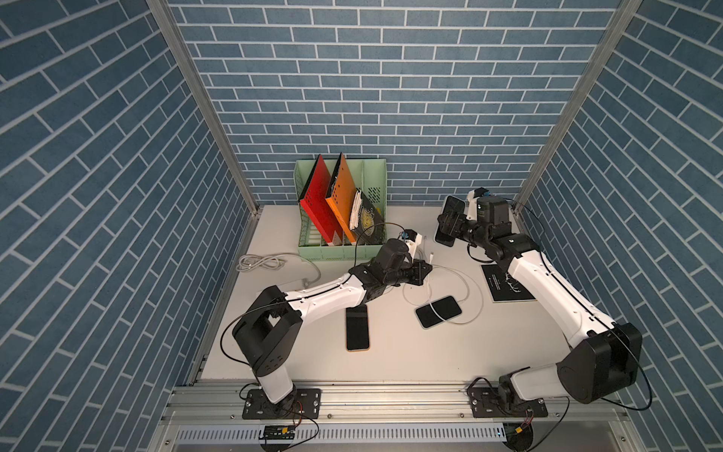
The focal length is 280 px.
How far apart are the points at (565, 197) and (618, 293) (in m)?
0.363
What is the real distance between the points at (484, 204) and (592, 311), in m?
0.276
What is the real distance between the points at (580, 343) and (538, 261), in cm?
16.1
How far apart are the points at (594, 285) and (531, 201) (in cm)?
44.5
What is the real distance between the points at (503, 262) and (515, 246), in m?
0.042
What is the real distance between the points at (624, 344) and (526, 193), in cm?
90.7
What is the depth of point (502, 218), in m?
0.607
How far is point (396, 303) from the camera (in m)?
0.942
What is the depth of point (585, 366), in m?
0.420
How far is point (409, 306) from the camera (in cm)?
93.8
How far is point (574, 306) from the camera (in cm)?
46.2
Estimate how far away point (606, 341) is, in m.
0.463
